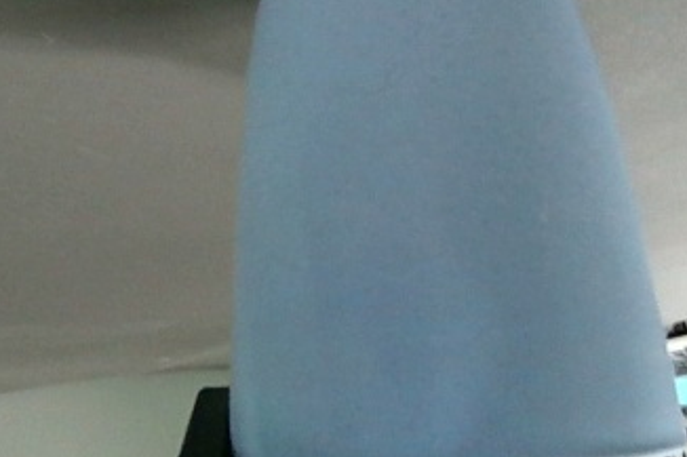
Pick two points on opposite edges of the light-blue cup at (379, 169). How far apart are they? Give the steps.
Real size ≈ 5.8 cm
Edge pixels: (243, 178), (619, 155)
Size in the image = √((619 - 243)² + (178 - 155)²) = 377 px
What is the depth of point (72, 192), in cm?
27.0
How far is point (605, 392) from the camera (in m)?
0.102
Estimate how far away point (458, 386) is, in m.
0.101
